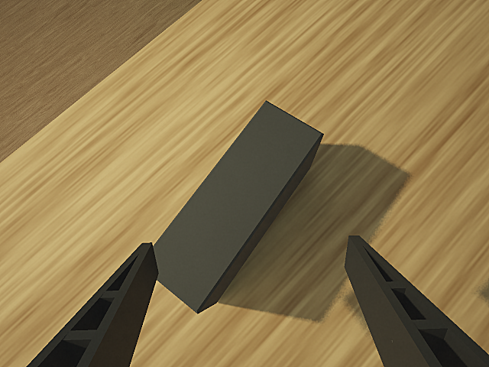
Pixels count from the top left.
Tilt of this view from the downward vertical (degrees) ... 17
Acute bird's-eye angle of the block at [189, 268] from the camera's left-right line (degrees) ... 54
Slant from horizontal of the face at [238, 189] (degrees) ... 0
